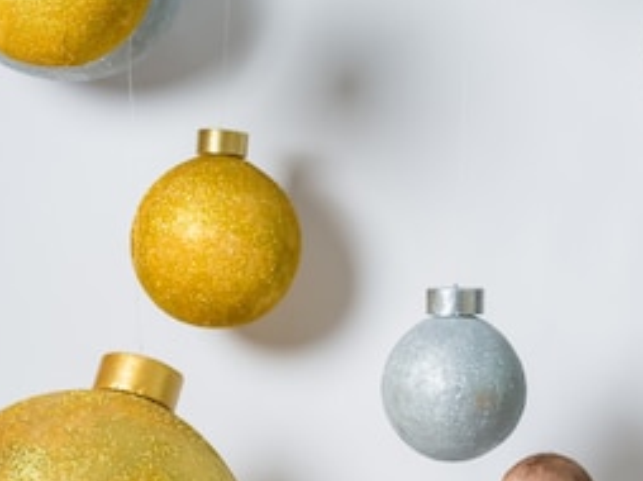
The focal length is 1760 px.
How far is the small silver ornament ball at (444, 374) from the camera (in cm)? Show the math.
Endpoints: (453, 285), (453, 463)
True size: about 25.1 cm
Apparent size = 463 - 285 = 178 px
Distance = focal length * true size / apparent size = 1760 * 25.1 / 178 = 248.2 cm
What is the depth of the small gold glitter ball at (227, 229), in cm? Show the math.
Endpoints: (215, 128), (215, 330)
True size: about 30.8 cm
Apparent size = 330 - 128 = 202 px
Distance = focal length * true size / apparent size = 1760 * 30.8 / 202 = 268.4 cm
